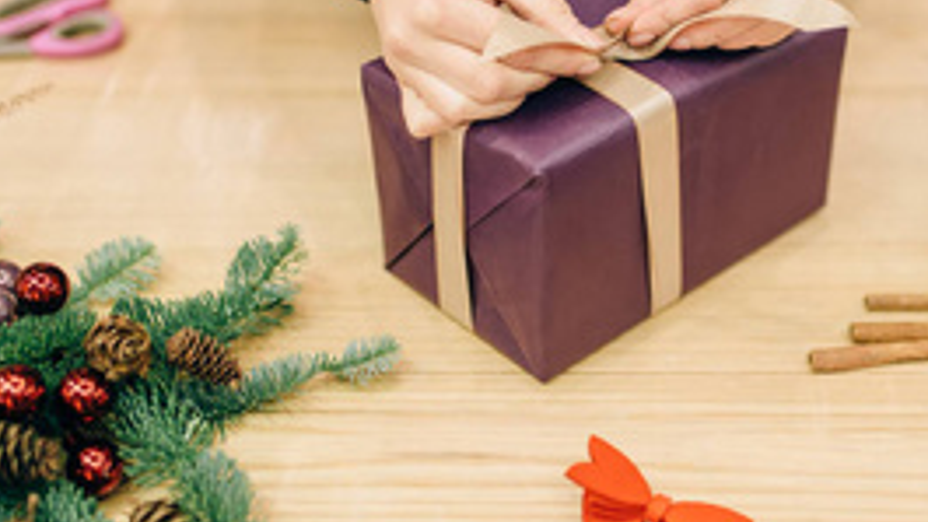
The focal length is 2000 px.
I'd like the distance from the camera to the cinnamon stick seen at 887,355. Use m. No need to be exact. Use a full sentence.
From the viewpoint of this photo, the cinnamon stick seen at 887,355 is 0.90 m away.
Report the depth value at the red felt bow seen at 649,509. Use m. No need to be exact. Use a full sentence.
The distance from the camera to the red felt bow seen at 649,509 is 0.82 m.
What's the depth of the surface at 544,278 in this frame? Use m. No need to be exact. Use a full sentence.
The camera is separated from the surface at 544,278 by 0.86 m.
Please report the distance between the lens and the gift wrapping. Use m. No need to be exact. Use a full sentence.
The estimated depth of the gift wrapping from the camera is 0.86 m.
